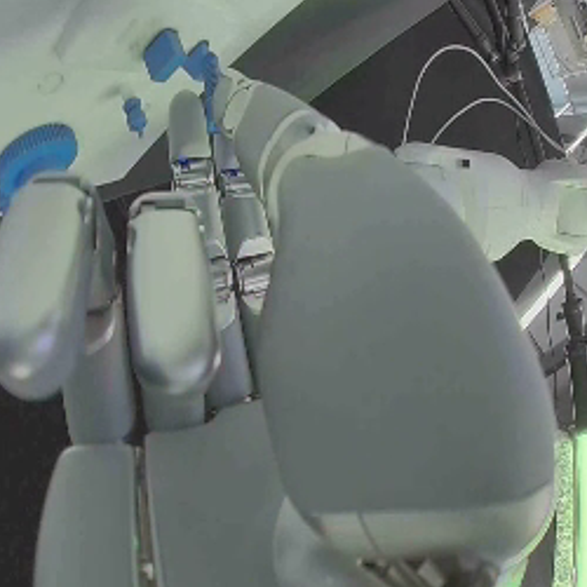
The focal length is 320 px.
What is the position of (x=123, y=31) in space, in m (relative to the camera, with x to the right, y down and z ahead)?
(-0.095, -0.107, 0.131)

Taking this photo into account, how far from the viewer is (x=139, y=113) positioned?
187 millimetres

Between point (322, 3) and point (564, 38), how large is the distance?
12.716 feet

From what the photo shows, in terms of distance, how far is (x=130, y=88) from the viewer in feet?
0.622

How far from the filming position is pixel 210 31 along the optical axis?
18.2 centimetres

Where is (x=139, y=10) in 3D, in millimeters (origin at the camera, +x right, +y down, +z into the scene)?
(-82, -112, 124)

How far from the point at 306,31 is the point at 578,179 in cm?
41.7

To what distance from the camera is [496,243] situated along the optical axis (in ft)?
1.019

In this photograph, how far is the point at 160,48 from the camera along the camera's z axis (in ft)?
0.493

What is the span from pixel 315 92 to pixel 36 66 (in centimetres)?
57.6

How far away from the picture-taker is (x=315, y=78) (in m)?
0.500

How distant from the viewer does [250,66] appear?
28.9 centimetres

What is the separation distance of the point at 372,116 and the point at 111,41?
58.7 cm

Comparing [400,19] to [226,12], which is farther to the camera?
[400,19]

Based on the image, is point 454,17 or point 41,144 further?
point 454,17

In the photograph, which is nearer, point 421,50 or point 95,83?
point 95,83

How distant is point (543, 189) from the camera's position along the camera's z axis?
344 millimetres
